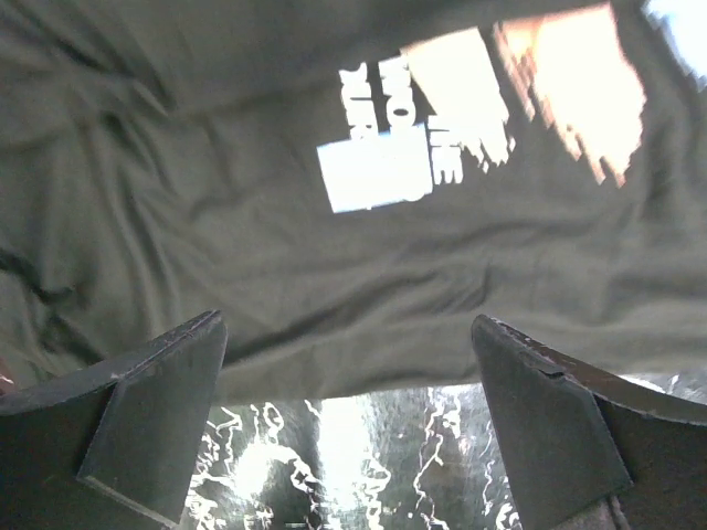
Operator: From the tips of the fingers, how far is it to the black t-shirt at column 281, row 176 in centimeters?
Robot: 9.2
